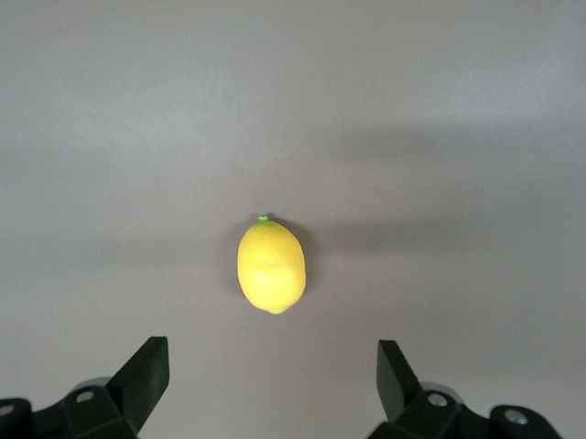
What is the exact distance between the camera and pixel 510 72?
29.1 cm

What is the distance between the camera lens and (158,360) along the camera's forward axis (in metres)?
0.140

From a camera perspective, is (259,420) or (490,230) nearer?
(490,230)

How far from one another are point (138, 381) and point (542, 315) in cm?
38.2

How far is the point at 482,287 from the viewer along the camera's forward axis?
1.133 feet

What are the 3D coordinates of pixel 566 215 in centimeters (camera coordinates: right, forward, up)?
(25.2, 32.7, 0.8)

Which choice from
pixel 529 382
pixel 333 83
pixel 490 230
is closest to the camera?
pixel 333 83

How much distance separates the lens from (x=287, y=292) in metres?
0.296

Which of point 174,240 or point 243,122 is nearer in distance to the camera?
point 243,122

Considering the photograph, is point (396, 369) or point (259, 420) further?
point (259, 420)

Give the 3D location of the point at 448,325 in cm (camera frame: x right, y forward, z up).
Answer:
(15.4, 35.7, -10.3)

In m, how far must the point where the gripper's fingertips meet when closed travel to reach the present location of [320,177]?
0.187

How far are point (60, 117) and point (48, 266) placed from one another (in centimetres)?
14.5

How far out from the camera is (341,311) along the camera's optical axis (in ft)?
1.163

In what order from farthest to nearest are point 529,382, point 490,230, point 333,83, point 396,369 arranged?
point 529,382
point 490,230
point 333,83
point 396,369

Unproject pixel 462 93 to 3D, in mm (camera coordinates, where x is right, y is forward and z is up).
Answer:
(140, 296, 109)

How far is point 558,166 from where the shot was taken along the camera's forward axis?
314 mm

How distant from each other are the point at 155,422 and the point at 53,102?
34.2 cm

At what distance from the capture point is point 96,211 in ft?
1.073

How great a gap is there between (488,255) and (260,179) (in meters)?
0.227

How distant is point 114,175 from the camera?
0.319 meters

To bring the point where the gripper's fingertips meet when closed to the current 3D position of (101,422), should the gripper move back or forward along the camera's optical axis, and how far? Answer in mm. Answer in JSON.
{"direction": "back", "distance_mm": 74}

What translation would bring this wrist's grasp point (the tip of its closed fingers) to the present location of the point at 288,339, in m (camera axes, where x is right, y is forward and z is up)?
(0.003, 0.201, -0.058)

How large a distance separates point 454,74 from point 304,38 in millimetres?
127

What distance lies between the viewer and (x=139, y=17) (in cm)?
28.1

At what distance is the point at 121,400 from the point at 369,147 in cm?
26.0

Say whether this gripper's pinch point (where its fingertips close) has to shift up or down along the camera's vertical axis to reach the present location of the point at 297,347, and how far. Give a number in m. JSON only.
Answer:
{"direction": "down", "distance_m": 0.067}
